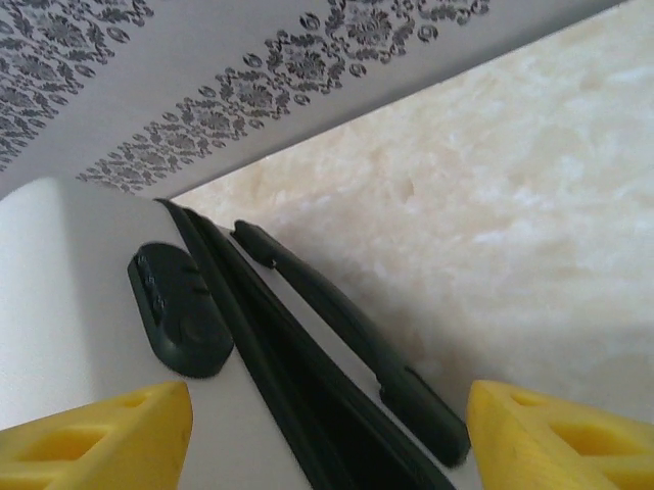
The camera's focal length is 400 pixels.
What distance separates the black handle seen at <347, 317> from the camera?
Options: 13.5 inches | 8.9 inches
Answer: 8.9 inches
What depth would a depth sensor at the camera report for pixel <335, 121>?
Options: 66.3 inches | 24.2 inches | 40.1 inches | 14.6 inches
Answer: 14.6 inches
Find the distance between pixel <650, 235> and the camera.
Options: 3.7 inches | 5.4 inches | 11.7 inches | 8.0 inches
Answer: 8.0 inches
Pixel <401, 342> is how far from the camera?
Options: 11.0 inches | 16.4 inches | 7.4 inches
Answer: 11.0 inches
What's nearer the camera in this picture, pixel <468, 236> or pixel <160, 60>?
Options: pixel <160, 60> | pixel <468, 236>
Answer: pixel <468, 236>
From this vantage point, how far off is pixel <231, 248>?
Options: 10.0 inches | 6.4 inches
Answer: 10.0 inches
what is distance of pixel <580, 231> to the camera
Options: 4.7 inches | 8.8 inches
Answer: 8.8 inches
